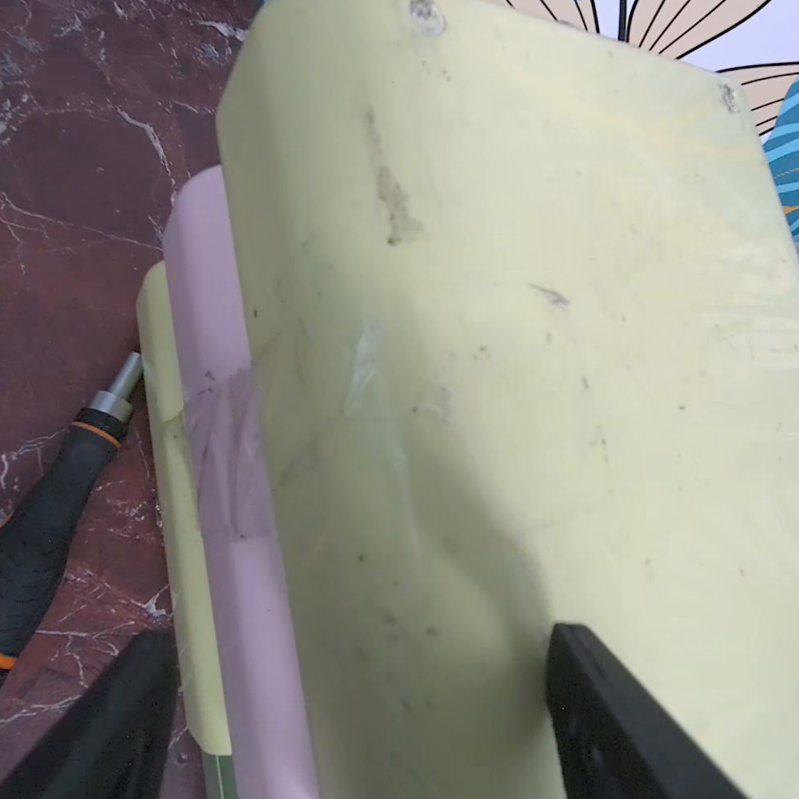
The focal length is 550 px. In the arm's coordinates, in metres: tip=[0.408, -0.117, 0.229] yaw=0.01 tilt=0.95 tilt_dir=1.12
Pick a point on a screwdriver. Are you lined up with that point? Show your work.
Screwdriver: pixel (27, 554)
Going straight down, the gripper lands at: (358, 649)
Error right in the image ≈ -0.047 m
Error up in the image ≈ 0.013 m
Image right, in the arm's axes = (cos(yaw), sin(yaw)) = (cos(0.01), sin(0.01)) = (1.000, 0.010)
Image up, in the arm's axes = (-sin(yaw), cos(yaw)) = (-0.010, 1.000)
Move = error right * image right + error up * image up = -0.047 * (1.000, 0.010) + 0.013 * (-0.010, 1.000) = (-0.047, 0.013) m
Goal = tip + move = (0.408, -0.117) + (-0.047, 0.013) = (0.361, -0.104) m
Length of the move = sqrt((-0.047)^2 + 0.013^2) = 0.049 m
Lined up (within 0.02 m)? 0.049 >= 0.02, so no
